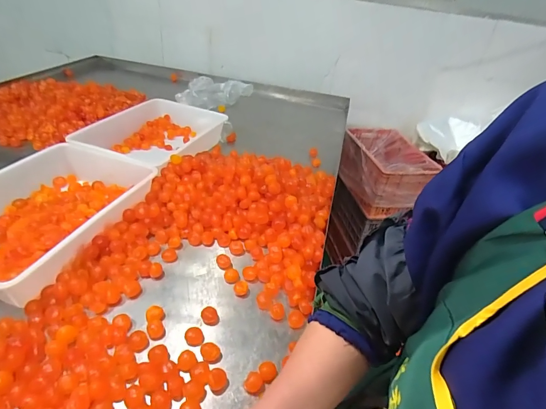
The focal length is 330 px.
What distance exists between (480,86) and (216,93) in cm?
117.7

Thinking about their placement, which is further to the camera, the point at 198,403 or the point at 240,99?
the point at 240,99

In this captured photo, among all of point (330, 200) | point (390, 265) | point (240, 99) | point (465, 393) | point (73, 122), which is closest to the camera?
point (465, 393)

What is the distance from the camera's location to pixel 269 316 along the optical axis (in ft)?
2.083

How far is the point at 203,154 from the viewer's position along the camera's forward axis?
1023 mm

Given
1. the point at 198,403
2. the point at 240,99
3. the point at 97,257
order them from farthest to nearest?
the point at 240,99
the point at 97,257
the point at 198,403

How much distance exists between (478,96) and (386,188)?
638 millimetres

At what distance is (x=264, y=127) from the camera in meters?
1.443

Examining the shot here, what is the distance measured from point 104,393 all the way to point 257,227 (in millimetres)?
431

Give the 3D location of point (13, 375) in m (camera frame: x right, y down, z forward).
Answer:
(-0.377, 0.249, 0.485)

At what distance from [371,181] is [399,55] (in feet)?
1.913

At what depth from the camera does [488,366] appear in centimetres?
19.0

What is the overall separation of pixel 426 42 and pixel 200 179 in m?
1.212

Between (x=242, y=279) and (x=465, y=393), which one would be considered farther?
(x=242, y=279)

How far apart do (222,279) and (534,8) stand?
161.8 centimetres

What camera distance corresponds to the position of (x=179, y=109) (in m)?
1.201

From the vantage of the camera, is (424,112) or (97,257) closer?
(97,257)

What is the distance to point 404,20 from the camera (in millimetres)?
1388

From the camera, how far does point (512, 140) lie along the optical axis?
0.223 metres

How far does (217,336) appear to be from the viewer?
58.8 centimetres

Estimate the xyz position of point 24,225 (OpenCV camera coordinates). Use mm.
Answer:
(-538, 45, 723)

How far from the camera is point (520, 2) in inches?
52.41

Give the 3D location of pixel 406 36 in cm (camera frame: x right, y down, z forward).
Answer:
(57.1, -72.1, 143.2)
